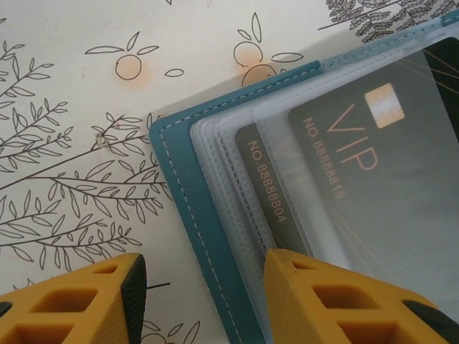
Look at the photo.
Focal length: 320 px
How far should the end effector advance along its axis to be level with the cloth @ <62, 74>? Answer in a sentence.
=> For the fingertips to be even with the cloth @ <62, 74>, the arm must advance 1.2 inches.
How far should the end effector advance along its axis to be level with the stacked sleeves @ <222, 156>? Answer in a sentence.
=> For the fingertips to be even with the stacked sleeves @ <222, 156>, the arm must advance 0.6 inches.
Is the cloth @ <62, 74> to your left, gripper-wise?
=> yes
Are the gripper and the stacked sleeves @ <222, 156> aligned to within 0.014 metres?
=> no
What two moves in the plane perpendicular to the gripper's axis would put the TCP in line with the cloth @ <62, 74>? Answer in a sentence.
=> In gripper coordinates, pointing the fingers straight at the cloth @ <62, 74> calls for a shift of 1.8 inches left and 1.9 inches up.
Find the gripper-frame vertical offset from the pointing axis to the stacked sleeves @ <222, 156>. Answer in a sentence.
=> The gripper's vertical error to the stacked sleeves @ <222, 156>, expressed in its own frame, is 1.1 inches up.
